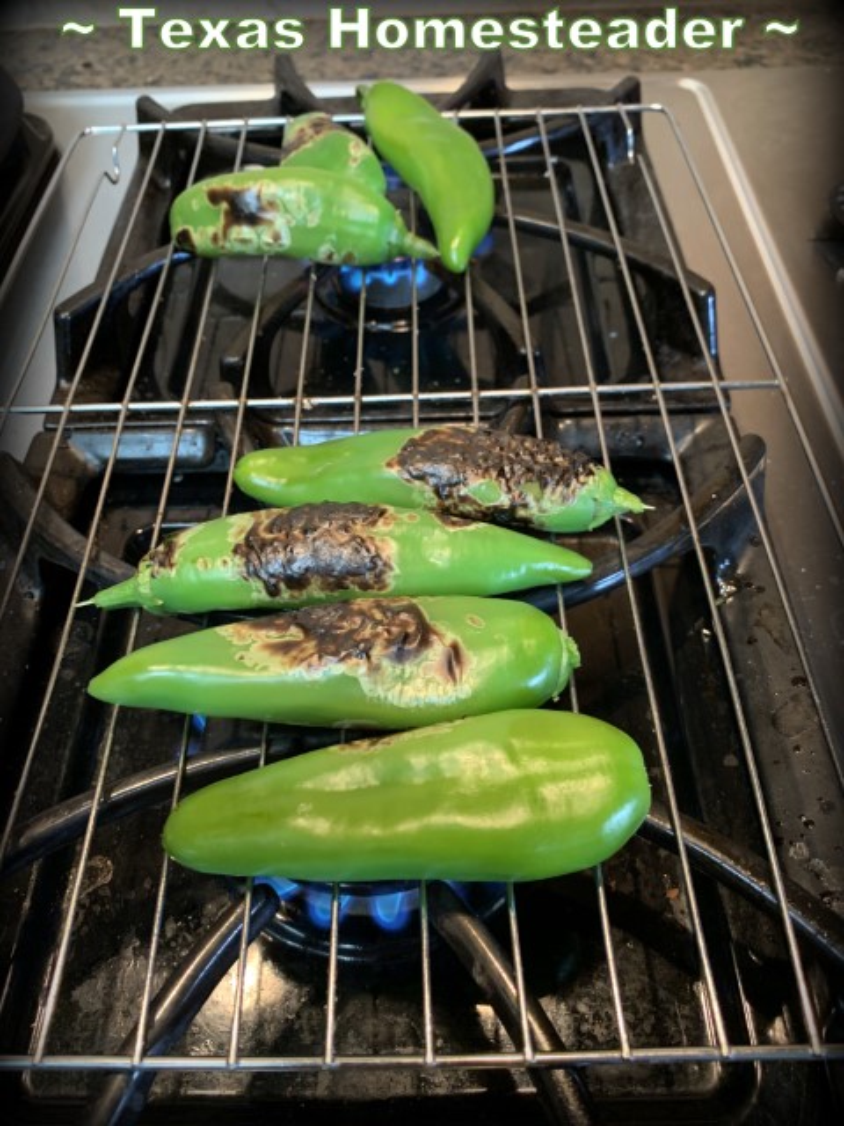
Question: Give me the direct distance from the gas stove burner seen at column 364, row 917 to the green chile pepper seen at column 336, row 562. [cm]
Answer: approx. 11.4 cm

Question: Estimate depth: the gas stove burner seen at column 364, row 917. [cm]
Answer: approx. 37.7 cm

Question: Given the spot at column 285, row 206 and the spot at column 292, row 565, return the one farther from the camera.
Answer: the spot at column 285, row 206

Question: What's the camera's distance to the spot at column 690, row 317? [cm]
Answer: approx. 50.8 cm

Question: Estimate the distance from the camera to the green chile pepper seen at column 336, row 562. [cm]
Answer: approx. 40.3 cm

